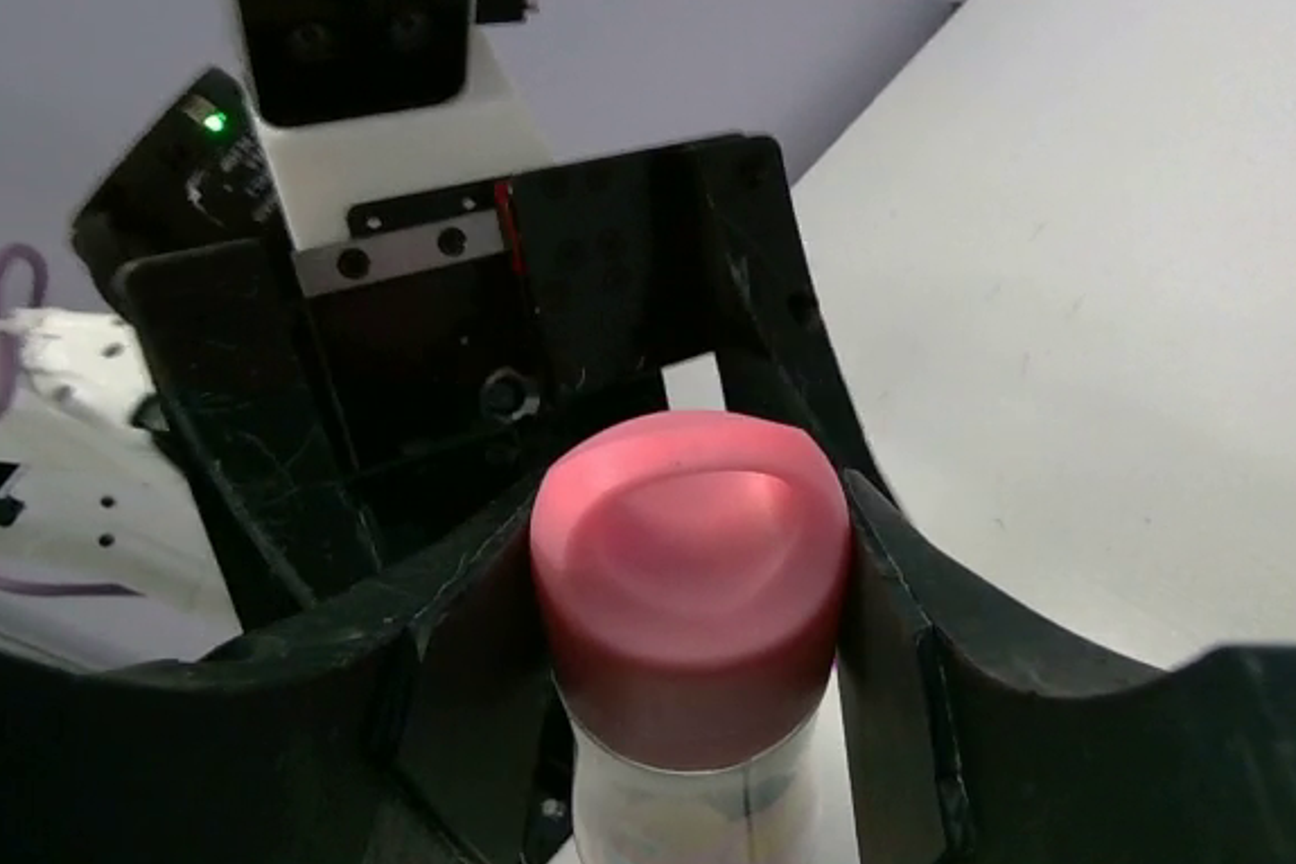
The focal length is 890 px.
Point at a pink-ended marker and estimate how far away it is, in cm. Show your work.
Location: (689, 531)
Edges: (554, 667), (829, 667)
Span in the image = 829 - 554 = 275 px
Actual span ~ 3.7 cm
Distance from the camera = focal length * actual span / span in the image = 890 * 3.7 / 275 = 12.0 cm
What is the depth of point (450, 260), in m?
0.185
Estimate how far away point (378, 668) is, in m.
0.069
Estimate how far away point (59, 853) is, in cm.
4.2
